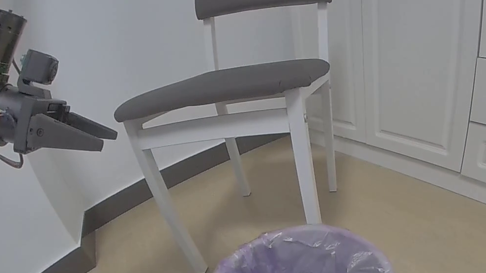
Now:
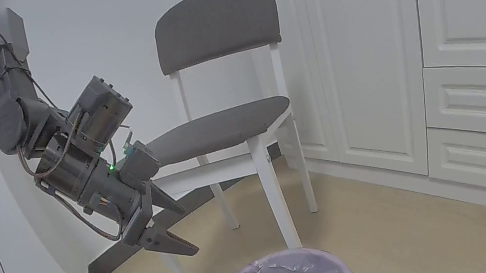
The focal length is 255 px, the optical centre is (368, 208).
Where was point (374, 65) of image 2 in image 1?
[424, 46]
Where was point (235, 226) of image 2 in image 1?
[246, 193]
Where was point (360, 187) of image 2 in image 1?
[384, 174]
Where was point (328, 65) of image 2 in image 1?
[373, 39]
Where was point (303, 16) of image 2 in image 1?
out of view
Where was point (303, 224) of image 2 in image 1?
[320, 202]
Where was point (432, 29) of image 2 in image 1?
out of view
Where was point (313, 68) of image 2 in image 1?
[356, 40]
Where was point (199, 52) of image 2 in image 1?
out of view
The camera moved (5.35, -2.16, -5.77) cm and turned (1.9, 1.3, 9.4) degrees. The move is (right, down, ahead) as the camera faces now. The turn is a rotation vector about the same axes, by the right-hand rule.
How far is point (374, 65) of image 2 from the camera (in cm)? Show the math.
In image 1: (424, 46)
Lens distortion: too large to triangulate
Estimated depth: about 74.3 cm
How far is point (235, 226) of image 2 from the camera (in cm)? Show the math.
In image 1: (246, 193)
Lens distortion: too large to triangulate
Estimated depth: about 93.1 cm
